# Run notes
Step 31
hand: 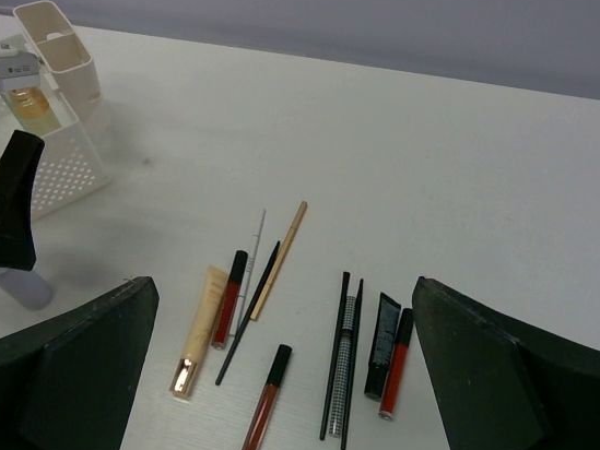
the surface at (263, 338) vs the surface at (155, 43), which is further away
the surface at (155, 43)
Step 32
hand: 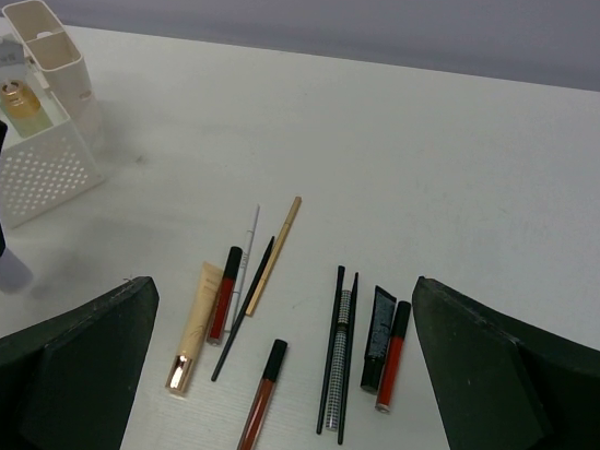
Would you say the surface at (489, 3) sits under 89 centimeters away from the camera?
yes
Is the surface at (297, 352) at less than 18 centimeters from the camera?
no
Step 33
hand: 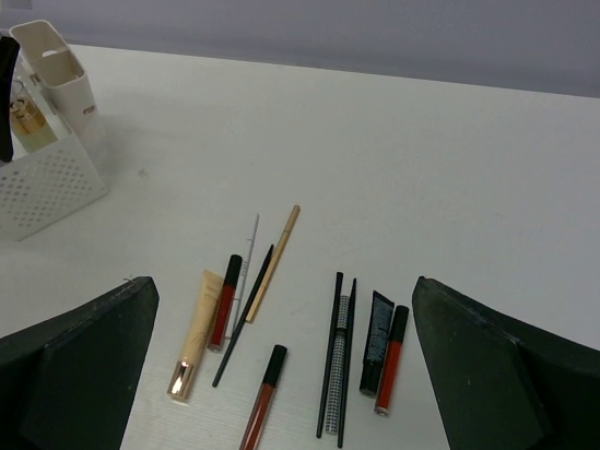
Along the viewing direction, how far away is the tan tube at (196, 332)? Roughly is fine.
40 centimeters
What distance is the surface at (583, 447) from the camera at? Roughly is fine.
6 centimeters
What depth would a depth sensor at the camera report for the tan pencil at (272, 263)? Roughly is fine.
46 centimeters
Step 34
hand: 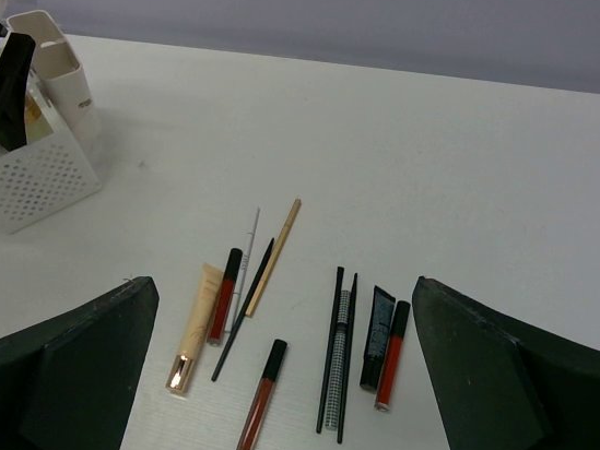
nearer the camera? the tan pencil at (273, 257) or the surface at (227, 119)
the tan pencil at (273, 257)
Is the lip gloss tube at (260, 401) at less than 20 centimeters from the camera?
no
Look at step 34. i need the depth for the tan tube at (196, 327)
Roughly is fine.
40 centimeters
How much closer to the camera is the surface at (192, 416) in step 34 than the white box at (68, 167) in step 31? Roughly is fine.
9 centimeters
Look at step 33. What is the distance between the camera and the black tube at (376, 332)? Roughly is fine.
40 centimeters
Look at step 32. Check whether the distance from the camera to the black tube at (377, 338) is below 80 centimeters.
yes
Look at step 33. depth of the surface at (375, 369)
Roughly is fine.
39 centimeters
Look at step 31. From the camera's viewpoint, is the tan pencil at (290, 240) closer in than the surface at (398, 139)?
yes
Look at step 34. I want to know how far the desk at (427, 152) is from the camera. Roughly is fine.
55 centimeters
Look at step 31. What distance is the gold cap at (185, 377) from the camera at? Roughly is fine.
38 centimeters
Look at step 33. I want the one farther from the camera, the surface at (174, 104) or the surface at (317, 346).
the surface at (174, 104)
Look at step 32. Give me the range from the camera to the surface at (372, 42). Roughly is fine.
67 centimeters
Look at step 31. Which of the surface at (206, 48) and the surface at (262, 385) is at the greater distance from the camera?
the surface at (206, 48)
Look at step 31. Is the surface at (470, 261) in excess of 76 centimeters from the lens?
no
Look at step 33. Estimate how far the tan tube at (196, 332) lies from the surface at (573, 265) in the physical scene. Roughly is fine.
39 centimeters
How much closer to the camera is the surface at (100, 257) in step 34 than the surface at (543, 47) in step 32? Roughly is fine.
16 centimeters
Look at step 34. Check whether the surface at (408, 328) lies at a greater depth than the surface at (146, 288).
yes
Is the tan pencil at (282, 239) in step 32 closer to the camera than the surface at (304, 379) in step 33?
no
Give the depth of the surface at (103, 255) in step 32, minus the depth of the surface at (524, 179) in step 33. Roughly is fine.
-8 centimeters
